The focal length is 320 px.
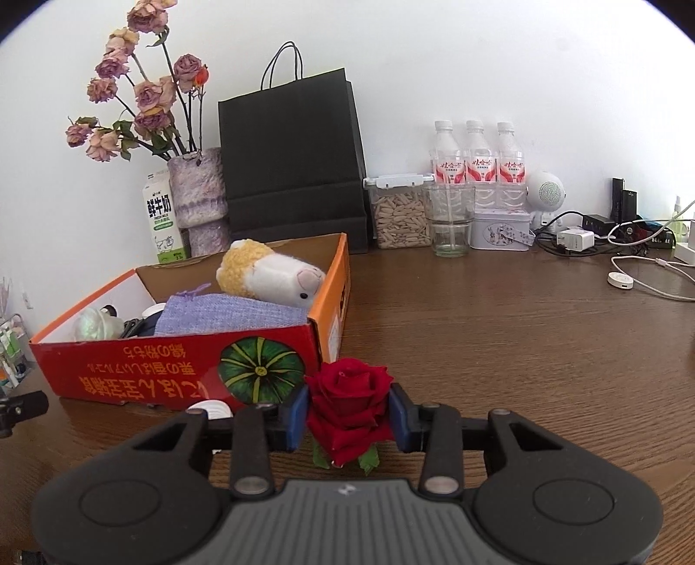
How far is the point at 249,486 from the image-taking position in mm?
55

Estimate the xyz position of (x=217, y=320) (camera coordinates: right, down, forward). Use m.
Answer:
(-0.106, 0.006, 0.248)

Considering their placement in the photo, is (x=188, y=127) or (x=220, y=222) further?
(x=220, y=222)

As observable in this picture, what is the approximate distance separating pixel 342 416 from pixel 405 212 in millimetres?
458

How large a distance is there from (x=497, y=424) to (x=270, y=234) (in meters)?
0.55

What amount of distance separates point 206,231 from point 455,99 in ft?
1.84

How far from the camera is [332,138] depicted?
1.558 ft

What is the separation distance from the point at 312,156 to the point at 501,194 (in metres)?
0.35

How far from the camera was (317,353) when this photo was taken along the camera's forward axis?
189 mm

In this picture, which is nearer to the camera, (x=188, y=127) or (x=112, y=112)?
(x=188, y=127)

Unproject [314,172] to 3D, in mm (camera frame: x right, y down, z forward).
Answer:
(-57, -238, 508)

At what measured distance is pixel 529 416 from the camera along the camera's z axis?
0.585ft

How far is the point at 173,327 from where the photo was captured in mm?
239

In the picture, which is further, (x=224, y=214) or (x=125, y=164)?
(x=125, y=164)

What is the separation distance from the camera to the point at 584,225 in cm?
52.9

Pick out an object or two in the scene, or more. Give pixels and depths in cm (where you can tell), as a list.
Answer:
- black paper bag (291, 161): 50.8 cm
- purple pouch (226, 313): 25.4 cm
- glass (450, 224)
- plush toy (269, 276): 29.1 cm
- red cardboard box (174, 370): 19.9 cm
- milk carton (162, 220): 60.1 cm

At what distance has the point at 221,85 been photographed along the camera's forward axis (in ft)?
1.77

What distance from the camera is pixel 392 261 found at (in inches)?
19.28
